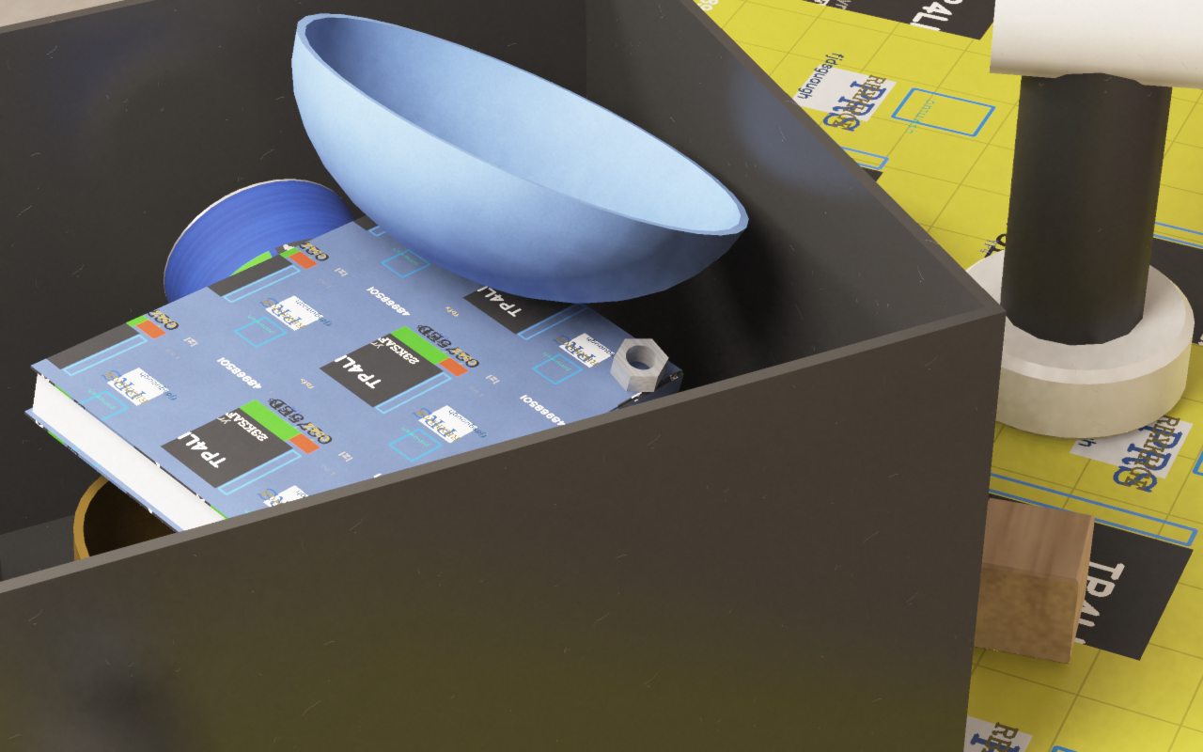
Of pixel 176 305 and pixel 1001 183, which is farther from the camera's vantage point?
pixel 1001 183

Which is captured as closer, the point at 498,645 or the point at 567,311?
the point at 498,645

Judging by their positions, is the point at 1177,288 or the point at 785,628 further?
the point at 1177,288

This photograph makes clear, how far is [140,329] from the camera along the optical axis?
3.216 feet

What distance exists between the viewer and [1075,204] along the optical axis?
119.6 centimetres

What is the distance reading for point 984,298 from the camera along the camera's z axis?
936mm

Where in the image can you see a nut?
(641, 354)

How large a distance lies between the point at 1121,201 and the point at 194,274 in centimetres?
37.0

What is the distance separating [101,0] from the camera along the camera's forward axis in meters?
3.163

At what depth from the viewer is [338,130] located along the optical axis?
974 millimetres

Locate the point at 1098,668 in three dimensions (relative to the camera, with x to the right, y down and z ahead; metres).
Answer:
(0.184, 0.108, 1.128)

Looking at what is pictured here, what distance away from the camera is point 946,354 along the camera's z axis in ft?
3.048

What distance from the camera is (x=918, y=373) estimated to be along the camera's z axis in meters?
0.928

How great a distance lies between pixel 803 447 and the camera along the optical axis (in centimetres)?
92.4

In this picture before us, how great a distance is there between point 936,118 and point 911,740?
1.612 ft

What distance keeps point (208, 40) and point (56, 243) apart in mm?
95

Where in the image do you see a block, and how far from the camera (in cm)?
(1032, 579), 111.0 cm

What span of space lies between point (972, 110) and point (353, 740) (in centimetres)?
64.2

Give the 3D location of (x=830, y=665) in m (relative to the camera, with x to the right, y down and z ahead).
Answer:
(0.074, 0.093, 0.984)
